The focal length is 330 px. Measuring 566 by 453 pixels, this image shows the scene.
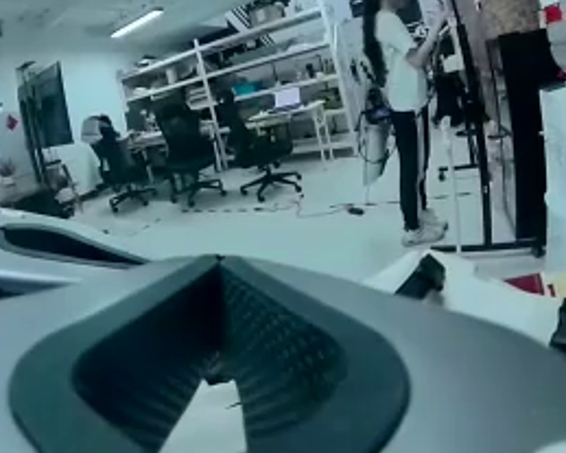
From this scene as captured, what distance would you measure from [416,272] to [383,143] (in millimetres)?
1776

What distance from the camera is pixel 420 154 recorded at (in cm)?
180.3

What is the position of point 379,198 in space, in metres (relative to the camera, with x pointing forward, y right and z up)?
(2.711, 0.774, 0.204)

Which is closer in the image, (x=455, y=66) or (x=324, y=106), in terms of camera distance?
(x=455, y=66)

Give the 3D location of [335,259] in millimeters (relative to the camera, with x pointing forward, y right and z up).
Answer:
(2099, 314, -201)

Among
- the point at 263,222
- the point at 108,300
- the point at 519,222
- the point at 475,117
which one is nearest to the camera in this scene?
the point at 108,300

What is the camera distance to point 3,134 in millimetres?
3030

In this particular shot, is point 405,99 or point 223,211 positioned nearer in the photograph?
point 405,99

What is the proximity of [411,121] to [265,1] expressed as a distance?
9.937ft

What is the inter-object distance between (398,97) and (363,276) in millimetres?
981

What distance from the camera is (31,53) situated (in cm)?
339.8

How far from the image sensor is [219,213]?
3232 mm

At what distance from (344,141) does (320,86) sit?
76.3 cm

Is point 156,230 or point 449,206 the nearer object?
point 449,206

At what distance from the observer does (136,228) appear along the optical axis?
322.1 centimetres

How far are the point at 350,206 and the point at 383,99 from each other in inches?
41.48

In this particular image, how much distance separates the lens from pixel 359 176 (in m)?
3.270

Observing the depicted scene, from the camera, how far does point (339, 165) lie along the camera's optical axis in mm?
3721

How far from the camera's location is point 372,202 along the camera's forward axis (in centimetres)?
268.1

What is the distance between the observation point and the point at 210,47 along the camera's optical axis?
3964mm

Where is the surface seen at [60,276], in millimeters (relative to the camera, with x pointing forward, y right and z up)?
(111, -80, -24)

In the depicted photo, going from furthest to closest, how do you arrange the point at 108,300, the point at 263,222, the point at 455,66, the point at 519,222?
1. the point at 263,222
2. the point at 455,66
3. the point at 519,222
4. the point at 108,300

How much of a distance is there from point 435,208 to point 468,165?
2.200 feet
